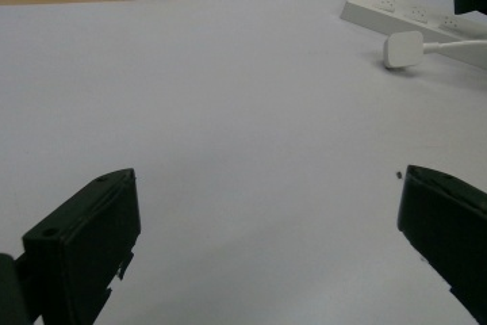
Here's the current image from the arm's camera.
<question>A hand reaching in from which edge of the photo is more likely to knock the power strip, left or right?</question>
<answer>Right.</answer>
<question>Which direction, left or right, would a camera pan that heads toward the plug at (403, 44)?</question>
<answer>Right.</answer>
